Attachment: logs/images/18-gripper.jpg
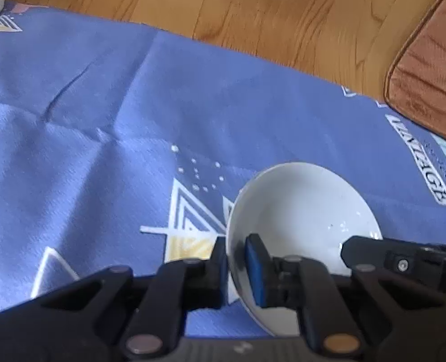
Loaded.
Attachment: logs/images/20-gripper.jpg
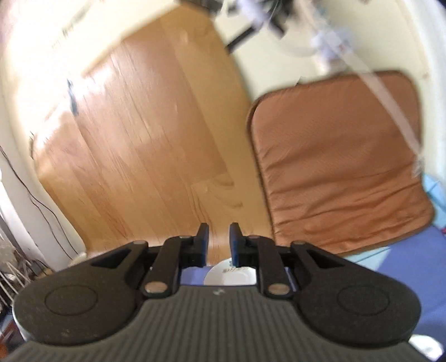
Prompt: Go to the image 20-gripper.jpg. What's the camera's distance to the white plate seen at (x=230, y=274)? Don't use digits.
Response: three hundred eighty-nine millimetres

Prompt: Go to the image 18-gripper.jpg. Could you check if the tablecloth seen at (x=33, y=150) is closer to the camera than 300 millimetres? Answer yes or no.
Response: yes

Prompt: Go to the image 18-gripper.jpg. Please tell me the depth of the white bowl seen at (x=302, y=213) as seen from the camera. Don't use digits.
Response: one hundred seventy-two millimetres

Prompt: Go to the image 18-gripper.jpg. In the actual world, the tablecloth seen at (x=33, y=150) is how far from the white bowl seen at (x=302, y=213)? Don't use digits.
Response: one hundred seventy-four millimetres

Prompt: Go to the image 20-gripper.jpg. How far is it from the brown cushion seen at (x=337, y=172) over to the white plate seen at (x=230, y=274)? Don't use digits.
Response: two hundred eighty-nine millimetres

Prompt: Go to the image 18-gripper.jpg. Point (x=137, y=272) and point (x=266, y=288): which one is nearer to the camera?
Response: point (x=266, y=288)

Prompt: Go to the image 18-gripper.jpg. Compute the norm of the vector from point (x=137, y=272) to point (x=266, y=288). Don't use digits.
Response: eighty-eight millimetres

